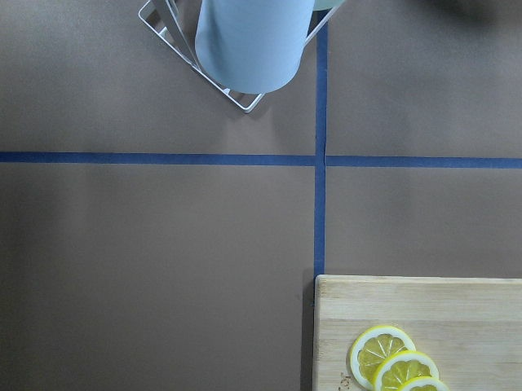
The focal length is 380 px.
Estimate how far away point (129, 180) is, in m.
0.354
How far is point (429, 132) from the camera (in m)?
0.354
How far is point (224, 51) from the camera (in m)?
0.233
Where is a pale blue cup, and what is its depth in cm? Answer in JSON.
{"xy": [249, 40], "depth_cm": 21.8}
